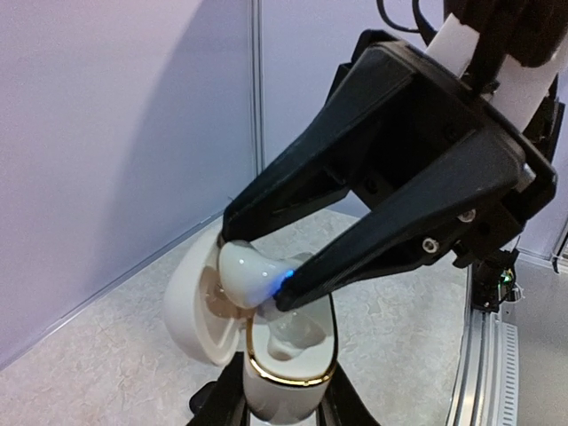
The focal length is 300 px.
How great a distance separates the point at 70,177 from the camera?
49.5cm

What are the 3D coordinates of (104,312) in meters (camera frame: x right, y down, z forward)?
(-0.373, 0.219, 0.537)

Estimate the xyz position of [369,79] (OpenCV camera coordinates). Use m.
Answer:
(0.028, -0.041, 0.086)

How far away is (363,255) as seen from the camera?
69mm

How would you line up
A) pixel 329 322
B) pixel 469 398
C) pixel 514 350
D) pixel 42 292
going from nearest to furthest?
pixel 329 322
pixel 469 398
pixel 514 350
pixel 42 292

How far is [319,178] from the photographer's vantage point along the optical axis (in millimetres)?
113

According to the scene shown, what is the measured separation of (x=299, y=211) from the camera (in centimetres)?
10.3

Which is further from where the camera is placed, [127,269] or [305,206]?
[127,269]

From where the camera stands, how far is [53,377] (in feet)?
1.25

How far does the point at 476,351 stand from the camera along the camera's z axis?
440mm

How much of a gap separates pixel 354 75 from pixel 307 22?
85.2cm

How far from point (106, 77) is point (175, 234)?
0.45 metres

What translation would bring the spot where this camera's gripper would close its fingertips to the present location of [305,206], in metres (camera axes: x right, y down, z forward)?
(0.008, -0.054, 0.012)

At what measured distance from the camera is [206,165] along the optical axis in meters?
0.85

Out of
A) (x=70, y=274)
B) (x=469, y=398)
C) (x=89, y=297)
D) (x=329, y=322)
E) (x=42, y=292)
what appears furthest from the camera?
(x=89, y=297)

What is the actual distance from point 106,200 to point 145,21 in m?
0.41

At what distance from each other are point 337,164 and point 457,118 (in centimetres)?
4.8

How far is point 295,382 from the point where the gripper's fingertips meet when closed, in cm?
3.8

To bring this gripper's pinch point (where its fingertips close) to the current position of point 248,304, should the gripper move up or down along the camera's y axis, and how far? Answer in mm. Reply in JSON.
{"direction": "up", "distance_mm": 29}

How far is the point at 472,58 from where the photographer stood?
8.2 centimetres

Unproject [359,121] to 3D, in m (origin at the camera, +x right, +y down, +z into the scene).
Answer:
(0.022, -0.025, 0.082)

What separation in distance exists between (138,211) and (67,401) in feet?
1.49

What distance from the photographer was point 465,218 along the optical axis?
0.297 ft

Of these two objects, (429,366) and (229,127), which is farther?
(229,127)

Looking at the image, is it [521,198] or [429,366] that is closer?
[521,198]

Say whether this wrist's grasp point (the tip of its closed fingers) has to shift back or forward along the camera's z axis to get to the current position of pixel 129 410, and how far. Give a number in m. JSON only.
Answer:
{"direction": "forward", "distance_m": 0.266}

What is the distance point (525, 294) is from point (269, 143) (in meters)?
0.90
